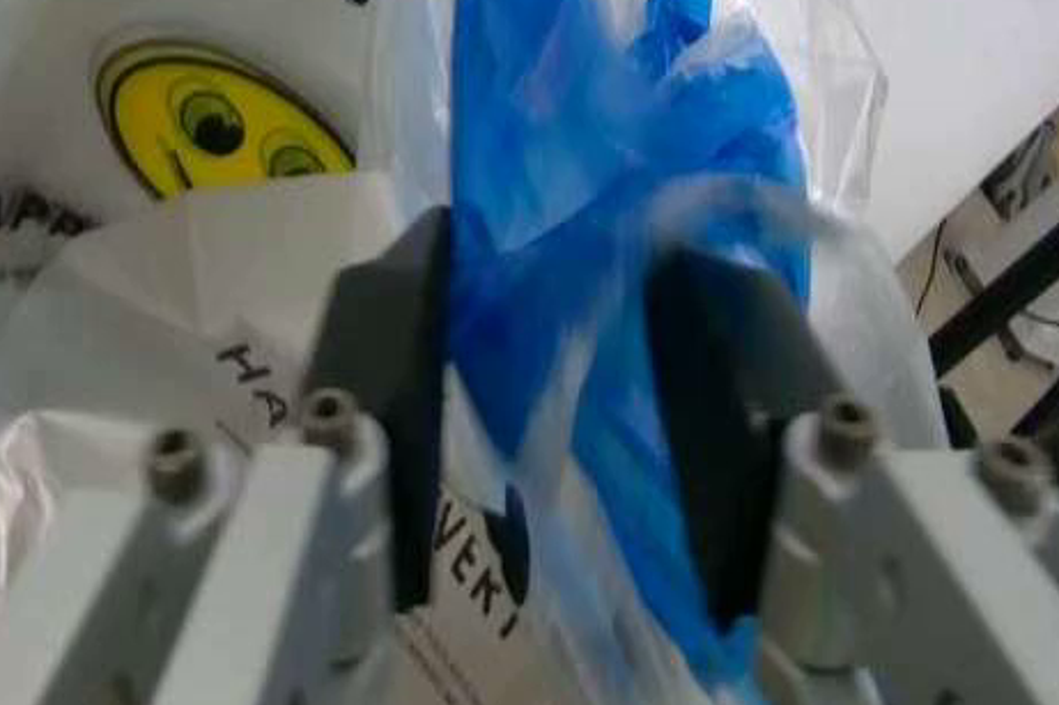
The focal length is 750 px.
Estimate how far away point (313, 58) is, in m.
0.268
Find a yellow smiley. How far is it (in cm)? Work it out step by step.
Position in the image: (198, 120)
Edges: (106, 126), (297, 99)
Size in the image = sqrt((297 - 106)^2 + (126 - 99)^2) = 193 px
Real size: about 7.1 cm
Depth = focal length * real size / size in the image = 750 * 7.1 / 193 = 27.6 cm
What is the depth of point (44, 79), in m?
0.257
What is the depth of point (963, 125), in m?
0.488
